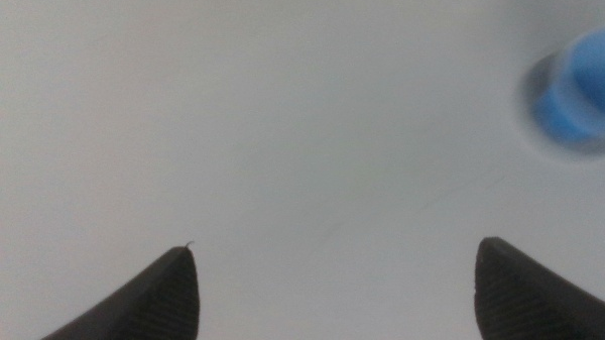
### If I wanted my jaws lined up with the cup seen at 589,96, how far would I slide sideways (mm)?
right by 192 mm

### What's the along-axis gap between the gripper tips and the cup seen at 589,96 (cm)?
22.7 cm

